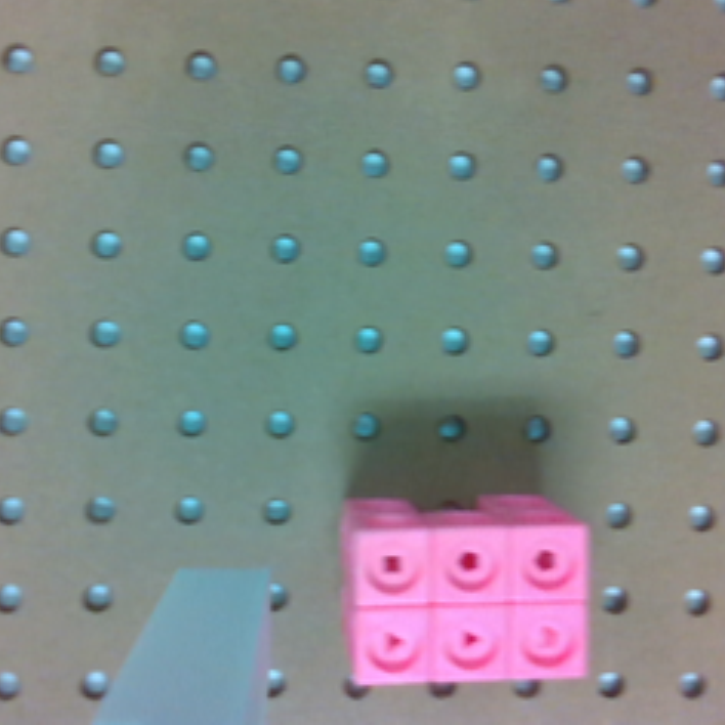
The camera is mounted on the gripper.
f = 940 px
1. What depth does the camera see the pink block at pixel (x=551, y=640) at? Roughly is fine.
Roughly 10 in
